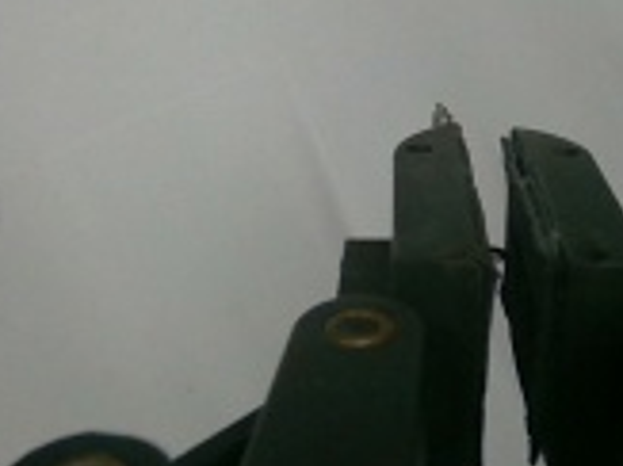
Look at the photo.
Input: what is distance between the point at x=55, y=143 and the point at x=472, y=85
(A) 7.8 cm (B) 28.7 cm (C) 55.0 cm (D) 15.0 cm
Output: A
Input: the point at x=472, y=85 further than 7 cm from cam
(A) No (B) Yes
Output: B
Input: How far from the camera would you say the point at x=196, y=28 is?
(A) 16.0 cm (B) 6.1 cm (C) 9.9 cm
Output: A
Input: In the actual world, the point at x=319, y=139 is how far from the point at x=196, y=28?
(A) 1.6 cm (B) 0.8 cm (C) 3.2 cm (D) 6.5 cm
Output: C
